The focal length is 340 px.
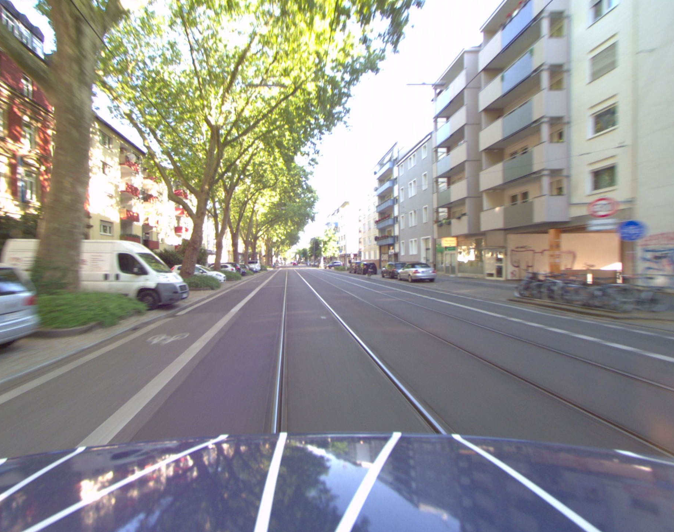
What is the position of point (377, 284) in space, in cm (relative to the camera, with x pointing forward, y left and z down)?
(2416, -256, 127)

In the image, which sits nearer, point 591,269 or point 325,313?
point 325,313

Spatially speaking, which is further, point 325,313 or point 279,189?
point 279,189

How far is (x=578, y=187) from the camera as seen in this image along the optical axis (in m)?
19.6

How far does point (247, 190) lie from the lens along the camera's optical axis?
4020 centimetres

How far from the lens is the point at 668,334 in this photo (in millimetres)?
9223

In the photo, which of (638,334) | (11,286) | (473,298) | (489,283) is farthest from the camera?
(489,283)

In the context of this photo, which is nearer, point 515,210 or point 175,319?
point 175,319

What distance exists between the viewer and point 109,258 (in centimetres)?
1015

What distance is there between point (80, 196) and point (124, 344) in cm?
436

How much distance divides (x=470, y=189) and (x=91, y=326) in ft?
87.0

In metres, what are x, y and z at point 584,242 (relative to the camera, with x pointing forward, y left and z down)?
(25.96, -16.36, -1.64)

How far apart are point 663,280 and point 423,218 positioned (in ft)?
79.1

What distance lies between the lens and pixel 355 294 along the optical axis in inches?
658

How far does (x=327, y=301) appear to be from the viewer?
13.7 meters

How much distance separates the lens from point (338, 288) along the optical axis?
795 inches

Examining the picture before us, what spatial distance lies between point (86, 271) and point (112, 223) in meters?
24.2

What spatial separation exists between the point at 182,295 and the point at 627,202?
1944cm

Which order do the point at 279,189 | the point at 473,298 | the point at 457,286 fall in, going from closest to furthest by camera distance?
the point at 473,298 → the point at 457,286 → the point at 279,189

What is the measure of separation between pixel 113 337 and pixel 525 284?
14605mm

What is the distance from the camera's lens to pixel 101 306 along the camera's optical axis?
825 centimetres

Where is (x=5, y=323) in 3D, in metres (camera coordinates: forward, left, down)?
(4.82, 5.58, 0.96)

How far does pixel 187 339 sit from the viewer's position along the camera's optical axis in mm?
7227
